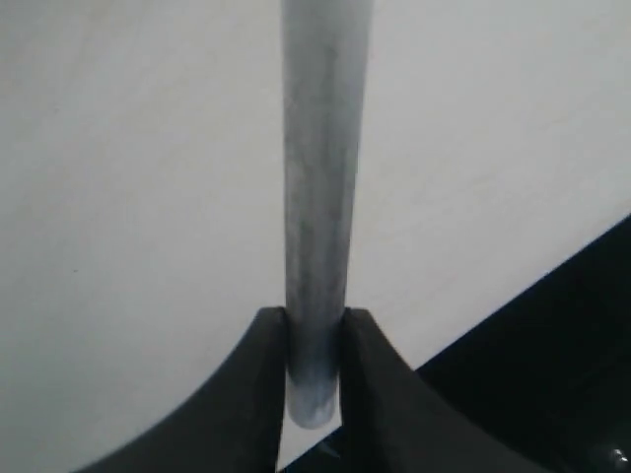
When you look at this picture and think about how far things are from the camera, which would you say is nearer, the point at (402, 424) or the point at (193, 123)?

point at (402, 424)

Which one's nearer, the point at (443, 388) or the point at (583, 144)?

point at (583, 144)

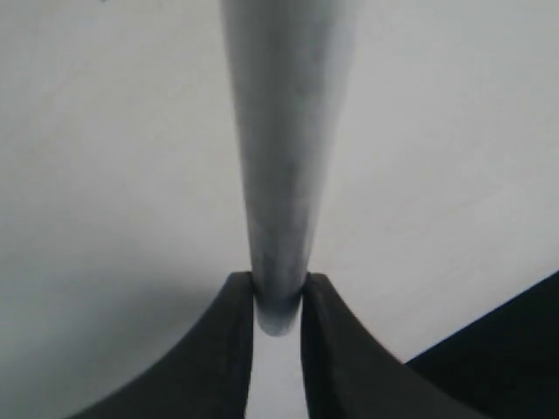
When you look at this picture and think about how far things are from the camera, which would you say is nearer, the point at (341, 132) or the point at (319, 305)?

point at (319, 305)

Which one's nearer, the point at (277, 315) or the point at (445, 278)?

point at (277, 315)

